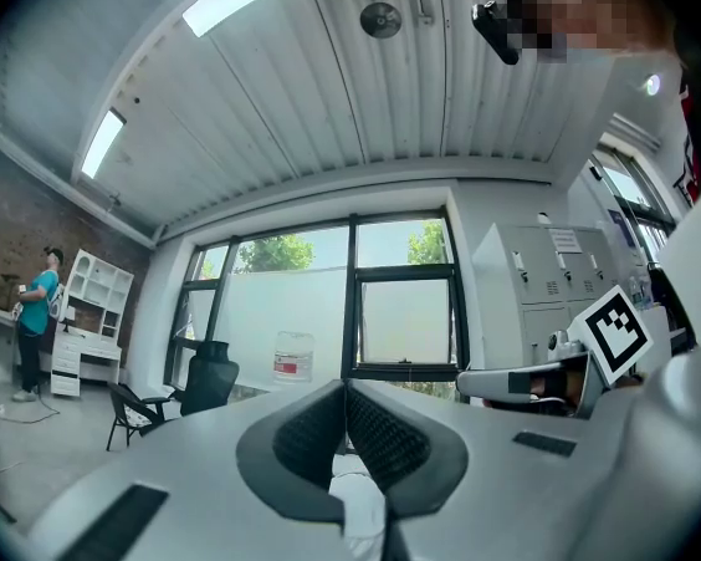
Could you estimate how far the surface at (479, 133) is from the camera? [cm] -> Depth: 135.7 cm.
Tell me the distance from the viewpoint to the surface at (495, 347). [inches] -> Estimated at 36.8 in.
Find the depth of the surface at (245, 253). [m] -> I'd say 2.460 m.
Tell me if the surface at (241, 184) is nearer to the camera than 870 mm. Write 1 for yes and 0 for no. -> 0
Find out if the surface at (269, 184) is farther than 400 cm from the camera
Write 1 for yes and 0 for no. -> 0
